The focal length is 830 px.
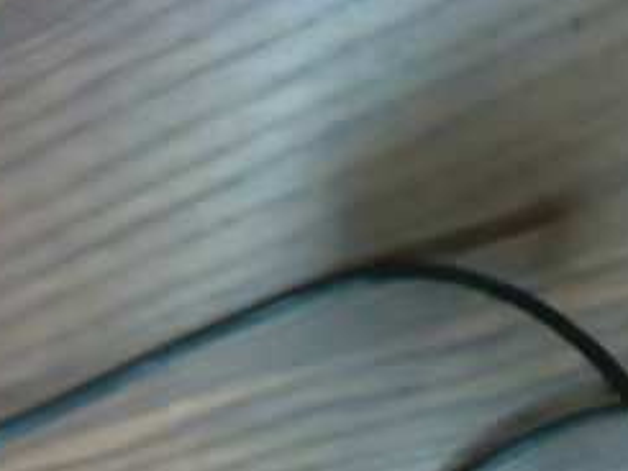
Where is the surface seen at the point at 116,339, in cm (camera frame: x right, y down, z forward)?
(-5.5, 3.0, 25.9)

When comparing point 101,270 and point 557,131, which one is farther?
point 101,270

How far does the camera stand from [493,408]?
0.798 feet

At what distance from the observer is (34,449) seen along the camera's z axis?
10.68 inches

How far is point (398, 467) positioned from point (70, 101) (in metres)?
0.141

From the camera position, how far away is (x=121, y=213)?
0.250m

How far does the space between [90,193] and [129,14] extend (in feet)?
0.167

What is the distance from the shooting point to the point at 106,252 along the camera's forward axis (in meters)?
0.254

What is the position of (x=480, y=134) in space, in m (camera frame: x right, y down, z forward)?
(0.046, -0.028, 0.227)

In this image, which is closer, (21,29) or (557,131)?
(557,131)

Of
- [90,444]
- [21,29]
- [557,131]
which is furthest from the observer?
[90,444]

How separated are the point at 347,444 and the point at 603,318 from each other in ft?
0.282

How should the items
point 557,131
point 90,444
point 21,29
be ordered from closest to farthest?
point 557,131 < point 21,29 < point 90,444

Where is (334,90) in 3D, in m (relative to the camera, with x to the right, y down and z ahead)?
(0.007, -0.040, 0.232)

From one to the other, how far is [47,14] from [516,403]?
0.556ft

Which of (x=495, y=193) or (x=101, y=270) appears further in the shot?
(x=101, y=270)

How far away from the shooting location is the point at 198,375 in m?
0.257

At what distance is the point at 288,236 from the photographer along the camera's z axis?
24.3 cm

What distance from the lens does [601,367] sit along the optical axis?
235 mm

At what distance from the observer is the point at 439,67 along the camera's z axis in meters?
0.226

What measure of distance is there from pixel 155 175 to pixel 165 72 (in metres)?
0.028

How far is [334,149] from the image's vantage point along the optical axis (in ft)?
0.773

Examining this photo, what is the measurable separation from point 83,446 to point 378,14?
156 mm
